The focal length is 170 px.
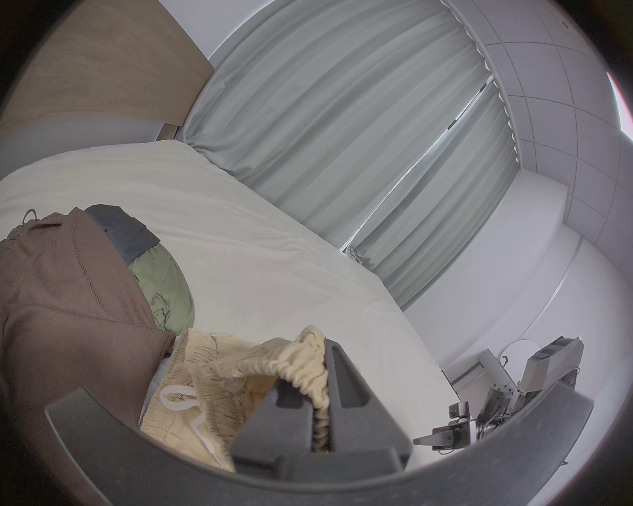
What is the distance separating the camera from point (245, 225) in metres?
0.588

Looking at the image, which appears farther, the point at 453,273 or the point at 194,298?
the point at 453,273

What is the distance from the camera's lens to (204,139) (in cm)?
78.0

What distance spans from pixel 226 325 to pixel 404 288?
195.3 centimetres

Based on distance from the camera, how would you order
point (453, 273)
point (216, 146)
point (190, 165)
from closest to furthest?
point (190, 165) → point (216, 146) → point (453, 273)

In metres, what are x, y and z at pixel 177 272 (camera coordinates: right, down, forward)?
(-0.228, 0.032, 0.231)

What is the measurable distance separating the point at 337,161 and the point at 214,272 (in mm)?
1022

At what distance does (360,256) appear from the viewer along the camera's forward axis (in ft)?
4.862

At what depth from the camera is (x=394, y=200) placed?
126.0cm

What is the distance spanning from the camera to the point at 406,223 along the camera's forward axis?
1373mm

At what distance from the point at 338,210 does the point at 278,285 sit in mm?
922

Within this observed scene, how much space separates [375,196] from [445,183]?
713 millimetres

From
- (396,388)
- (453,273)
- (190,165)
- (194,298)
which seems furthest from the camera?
(453,273)

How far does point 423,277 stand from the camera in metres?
1.793

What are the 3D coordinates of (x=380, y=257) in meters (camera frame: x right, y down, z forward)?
(0.607, 0.038, 1.548)

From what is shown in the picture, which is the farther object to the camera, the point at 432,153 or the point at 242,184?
the point at 432,153

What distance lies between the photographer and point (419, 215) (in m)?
1.344

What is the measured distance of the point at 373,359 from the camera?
46.5 cm

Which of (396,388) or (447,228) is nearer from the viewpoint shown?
(396,388)

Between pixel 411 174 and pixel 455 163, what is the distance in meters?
0.495

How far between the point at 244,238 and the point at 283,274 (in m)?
0.166

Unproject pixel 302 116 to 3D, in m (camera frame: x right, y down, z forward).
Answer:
(-0.082, -0.810, 0.848)

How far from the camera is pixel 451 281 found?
1.738 m
